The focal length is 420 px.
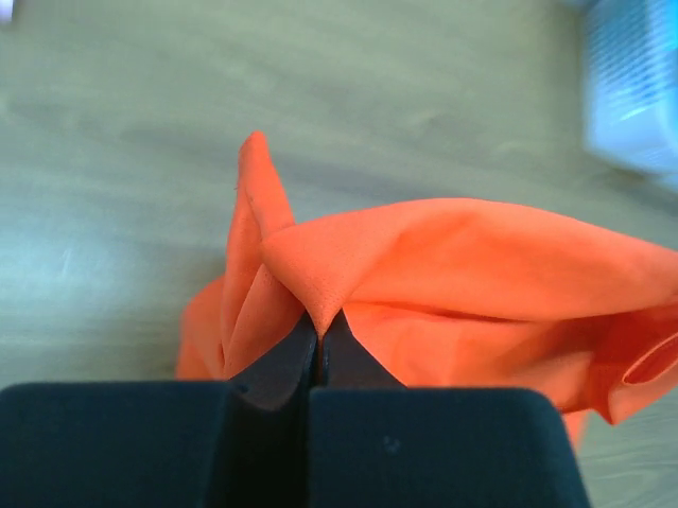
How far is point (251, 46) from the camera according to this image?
0.314m

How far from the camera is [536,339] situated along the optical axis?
23.9 centimetres

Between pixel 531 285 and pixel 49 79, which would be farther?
pixel 49 79

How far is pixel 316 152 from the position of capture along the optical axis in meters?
0.329

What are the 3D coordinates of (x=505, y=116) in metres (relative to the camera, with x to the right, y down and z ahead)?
(0.179, -0.148, 0.445)

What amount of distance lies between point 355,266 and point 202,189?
0.190 m

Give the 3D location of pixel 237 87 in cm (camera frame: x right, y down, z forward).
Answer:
(-7.4, -12.1, 30.4)

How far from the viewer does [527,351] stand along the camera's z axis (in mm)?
241

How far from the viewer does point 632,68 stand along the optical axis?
0.445 meters

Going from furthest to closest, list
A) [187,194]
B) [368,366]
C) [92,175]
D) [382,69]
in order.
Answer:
[382,69] > [187,194] > [92,175] > [368,366]

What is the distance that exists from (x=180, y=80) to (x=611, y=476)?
585 millimetres

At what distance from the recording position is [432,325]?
0.213 meters

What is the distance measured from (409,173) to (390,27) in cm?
13.9

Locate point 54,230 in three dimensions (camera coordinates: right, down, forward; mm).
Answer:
(-164, -13, 239)

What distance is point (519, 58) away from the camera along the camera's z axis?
0.470 m

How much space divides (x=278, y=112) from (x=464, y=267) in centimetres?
20.0

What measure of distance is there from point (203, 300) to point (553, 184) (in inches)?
16.00

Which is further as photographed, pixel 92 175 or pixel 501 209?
pixel 92 175

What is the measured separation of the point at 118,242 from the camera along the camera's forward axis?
10.01 inches

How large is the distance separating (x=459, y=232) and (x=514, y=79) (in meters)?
0.372

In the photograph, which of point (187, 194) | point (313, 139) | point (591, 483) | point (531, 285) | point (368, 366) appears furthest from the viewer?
point (591, 483)

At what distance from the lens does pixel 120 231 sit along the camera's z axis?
0.839 ft

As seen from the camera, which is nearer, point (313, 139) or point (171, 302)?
point (171, 302)
